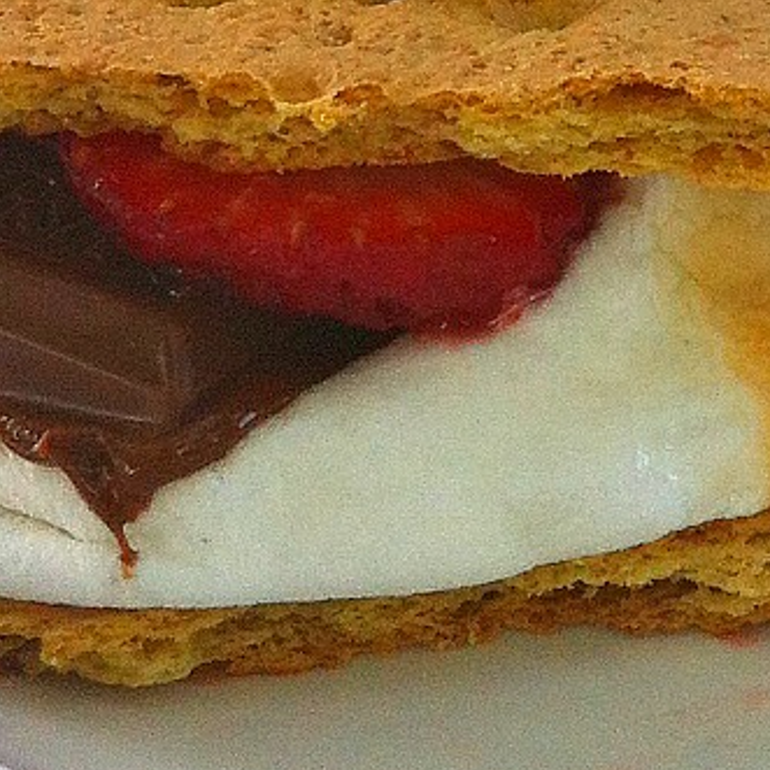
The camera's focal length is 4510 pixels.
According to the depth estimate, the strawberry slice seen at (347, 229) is 265 millimeters from the camera.
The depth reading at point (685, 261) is 274 millimeters.
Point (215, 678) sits 267 millimeters from the camera.
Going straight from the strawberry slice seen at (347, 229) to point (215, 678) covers 28 millimeters.
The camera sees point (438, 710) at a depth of 265 millimeters.
